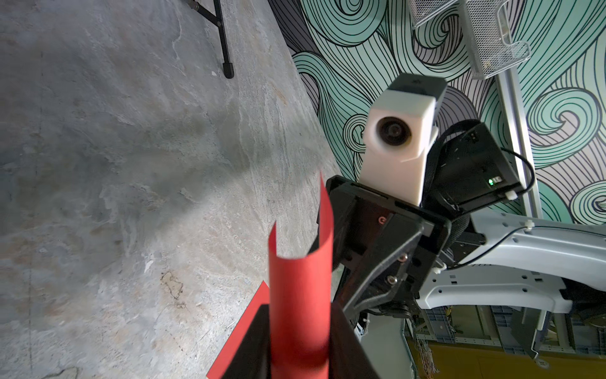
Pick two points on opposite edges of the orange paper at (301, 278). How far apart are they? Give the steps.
Real span ≈ 2.0 cm
Opposite edges: (269, 277), (330, 279)
Apparent span = √((330 - 269)² + (279 - 277)²) = 61 px
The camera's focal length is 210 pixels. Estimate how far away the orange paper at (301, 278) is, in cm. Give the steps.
Depth = focal length × real span / apparent span = 210 × 2.0 / 61 = 6.9 cm
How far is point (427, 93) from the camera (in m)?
0.132
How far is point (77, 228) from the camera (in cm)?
17.5
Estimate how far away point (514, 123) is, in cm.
48.0
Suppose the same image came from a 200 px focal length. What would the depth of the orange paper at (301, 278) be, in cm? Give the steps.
Depth = focal length × real span / apparent span = 200 × 2.0 / 61 = 6.6 cm
